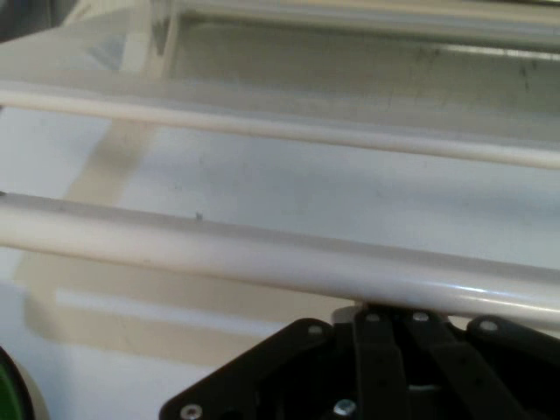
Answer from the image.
Using depth, how far is the point at (539, 241) from the point at (53, 395)?
313 millimeters
how far away is the point at (232, 348) from the camera in this shot
324 millimeters
Where along the depth axis is the point at (539, 241), counting from the camera?
337 millimeters
What's the range from the camera to the point at (255, 172)?
372 millimeters
how far away is the point at (124, 353) from the camera in this shot
327 millimeters
Distance between the point at (232, 348) and the point at (389, 184) please
150 millimeters
Guess how far the point at (389, 184) is from the lens.
361 millimeters
What's the z-distance of the point at (53, 395) from the camera?
320 millimeters
